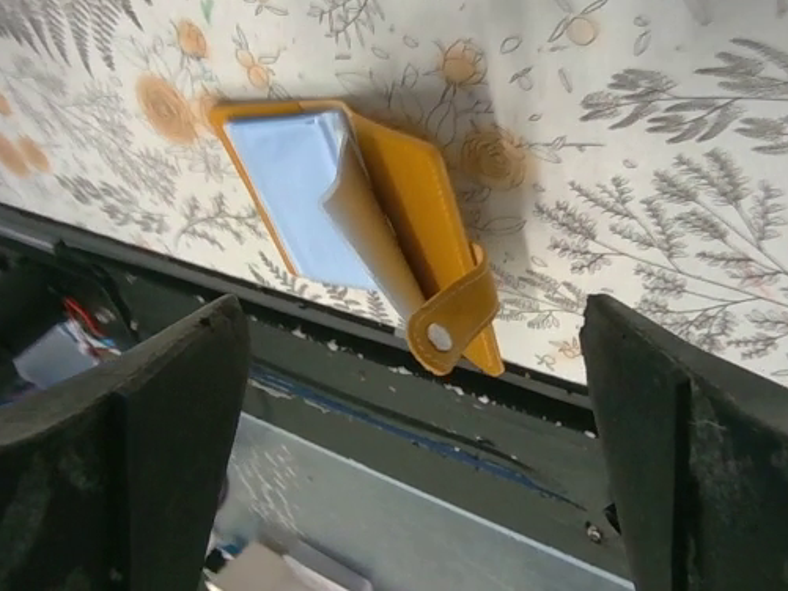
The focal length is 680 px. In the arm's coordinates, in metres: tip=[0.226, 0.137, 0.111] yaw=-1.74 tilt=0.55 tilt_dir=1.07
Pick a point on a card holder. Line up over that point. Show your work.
Card holder: at (452, 332)
Spot straight below the gripper: (586, 87)
Gap right in the picture: about -0.008 m
Gap up in the picture: about -0.052 m
Picture right, in the arm's axes = (cos(yaw), sin(yaw)) = (cos(-1.74), sin(-1.74)) = (-0.168, -0.986)
Picture up, in the arm's axes = (-sin(yaw), cos(yaw)) = (0.986, -0.168)
Move = gap right * picture right + gap up * picture up = -0.008 * (-0.168, -0.986) + (-0.052) * (0.986, -0.168) = (-0.050, 0.017) m
Goal = tip + move = (0.226, 0.137) + (-0.050, 0.017) = (0.176, 0.154) m
Distance to move = sqrt((-0.050)^2 + 0.017^2) = 0.053 m
Lined up already (within 0.02 m)? 0.053 >= 0.02, so no
